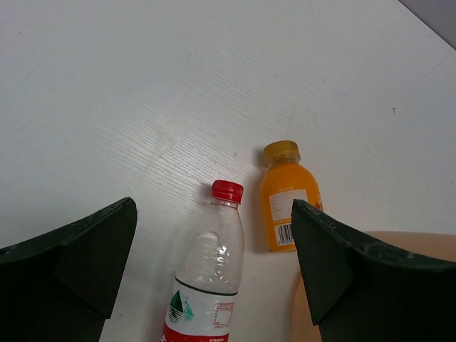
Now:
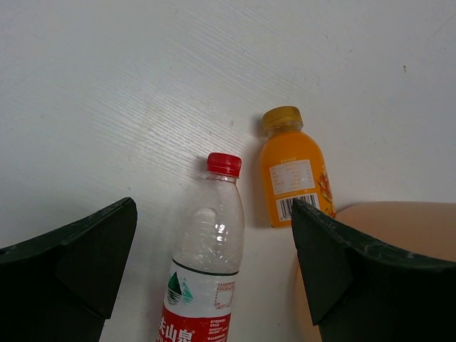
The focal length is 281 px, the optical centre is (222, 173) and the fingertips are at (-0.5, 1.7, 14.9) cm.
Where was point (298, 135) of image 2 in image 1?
[296, 167]
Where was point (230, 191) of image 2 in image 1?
[232, 216]
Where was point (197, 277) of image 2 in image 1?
[199, 295]
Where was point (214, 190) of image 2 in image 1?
[216, 215]
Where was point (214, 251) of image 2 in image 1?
[216, 271]
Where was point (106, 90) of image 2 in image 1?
[123, 120]
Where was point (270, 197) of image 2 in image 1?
[269, 222]
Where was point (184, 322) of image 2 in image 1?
[184, 339]
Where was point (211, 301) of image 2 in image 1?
[211, 320]
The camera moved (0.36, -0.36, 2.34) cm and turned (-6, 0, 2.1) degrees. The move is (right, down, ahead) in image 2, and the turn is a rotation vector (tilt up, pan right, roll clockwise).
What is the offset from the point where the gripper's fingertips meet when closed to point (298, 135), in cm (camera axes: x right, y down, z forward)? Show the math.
Match in image 1: (296, 167)
Lens distortion: small
Without the rotation = (296, 167) rotated by (6, 0, -2.1) degrees = (296, 135)
Parallax in x = 296 - 298 = -2 px, too small to triangulate
Estimated depth ~ 26.8 cm
Right of the camera = (x - centre x) * depth / focal length = (298 - 222) * 26.8 / 281 = 7.2 cm
Down from the camera = (y - centre y) * depth / focal length = (135 - 173) * 26.8 / 281 = -3.6 cm
Offset = (right, down, depth) - fingertips = (7.2, -3.6, 26.8) - (-0.5, 1.7, 14.9) = (7.7, -5.3, 11.9) cm
Between the fingers? no
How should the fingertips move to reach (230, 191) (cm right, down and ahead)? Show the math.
Match in image 1: (232, 216)
Lens distortion: small
Without the rotation = (232, 216) rotated by (6, 0, -2.1) degrees = (233, 186)
Parallax in y = 186 - 191 = -5 px, too small to triangulate
Estimated depth ~ 25.8 cm
Right of the camera = (x - centre x) * depth / focal length = (230 - 222) * 25.8 / 281 = 0.7 cm
Down from the camera = (y - centre y) * depth / focal length = (191 - 173) * 25.8 / 281 = 1.7 cm
Offset = (right, down, depth) - fingertips = (0.7, 1.7, 25.8) - (-0.5, 1.7, 14.9) = (1.2, 0.0, 10.9) cm
Between the fingers? no
